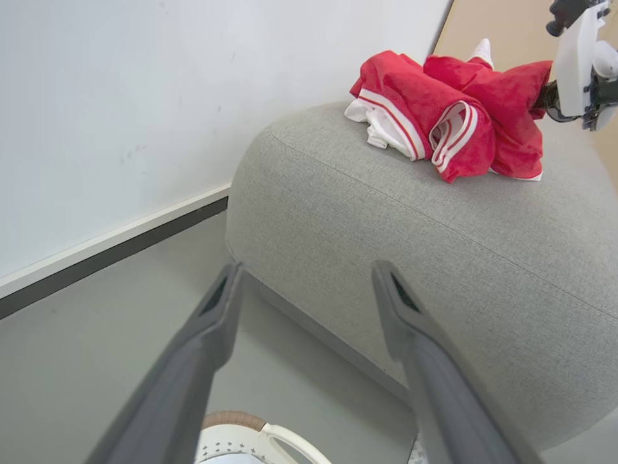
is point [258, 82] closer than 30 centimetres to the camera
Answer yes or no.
No
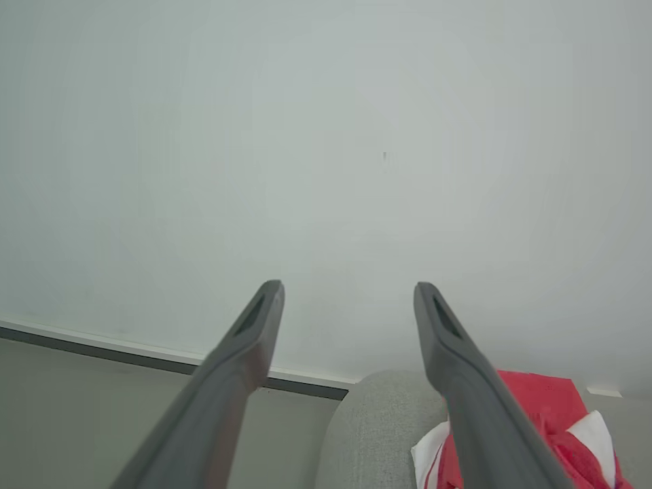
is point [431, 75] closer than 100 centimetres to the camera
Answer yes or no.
Yes
